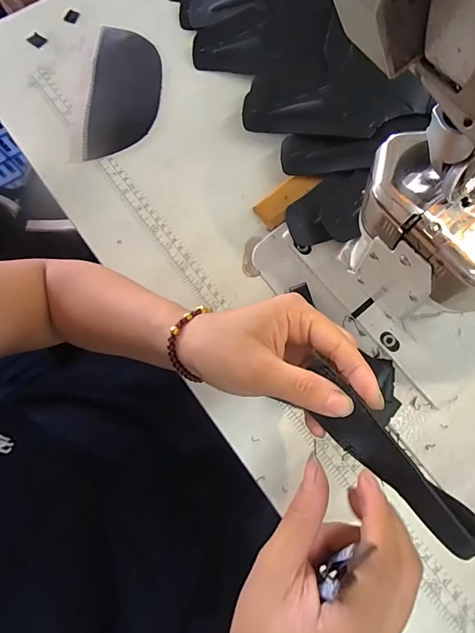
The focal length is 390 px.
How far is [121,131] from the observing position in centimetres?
41.3

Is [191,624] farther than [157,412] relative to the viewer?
No

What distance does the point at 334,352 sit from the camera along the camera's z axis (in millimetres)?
224

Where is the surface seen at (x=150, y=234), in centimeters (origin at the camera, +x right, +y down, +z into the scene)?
(-8.5, -8.3, 39.2)

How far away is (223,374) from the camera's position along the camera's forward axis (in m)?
0.227

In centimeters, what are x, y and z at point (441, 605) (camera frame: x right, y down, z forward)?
(15.1, 20.9, 30.8)

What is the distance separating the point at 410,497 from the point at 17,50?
1.917ft

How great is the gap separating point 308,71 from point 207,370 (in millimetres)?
318

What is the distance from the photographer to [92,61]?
0.434 meters

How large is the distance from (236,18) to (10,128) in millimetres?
273

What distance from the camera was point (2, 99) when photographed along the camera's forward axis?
43.7cm

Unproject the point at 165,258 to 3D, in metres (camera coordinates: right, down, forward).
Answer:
(-0.067, -0.058, 0.382)

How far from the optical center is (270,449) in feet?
1.119

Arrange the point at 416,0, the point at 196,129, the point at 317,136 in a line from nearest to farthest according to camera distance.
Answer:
the point at 416,0
the point at 317,136
the point at 196,129

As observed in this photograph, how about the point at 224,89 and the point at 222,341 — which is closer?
the point at 222,341

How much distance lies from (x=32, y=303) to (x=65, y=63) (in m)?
0.300

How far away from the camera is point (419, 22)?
90mm

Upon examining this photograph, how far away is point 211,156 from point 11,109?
229mm

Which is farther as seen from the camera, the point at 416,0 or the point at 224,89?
the point at 224,89

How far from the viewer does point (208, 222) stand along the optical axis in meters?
0.389

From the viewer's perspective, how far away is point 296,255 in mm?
363

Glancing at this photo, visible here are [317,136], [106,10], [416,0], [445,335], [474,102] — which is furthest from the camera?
[106,10]

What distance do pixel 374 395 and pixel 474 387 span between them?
166 mm
